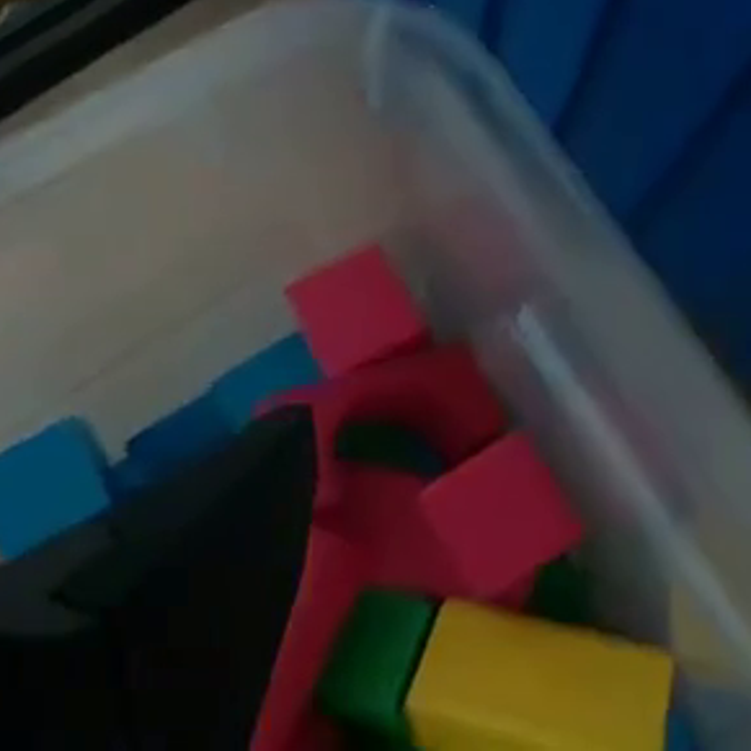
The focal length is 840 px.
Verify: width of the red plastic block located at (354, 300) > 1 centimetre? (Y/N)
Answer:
Y
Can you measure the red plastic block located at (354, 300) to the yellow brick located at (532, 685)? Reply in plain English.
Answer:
The distance from the red plastic block located at (354, 300) to the yellow brick located at (532, 685) is 10.7 centimetres.
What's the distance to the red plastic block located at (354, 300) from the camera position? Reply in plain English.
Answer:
The red plastic block located at (354, 300) lies at roughly 22.8 centimetres from the camera.
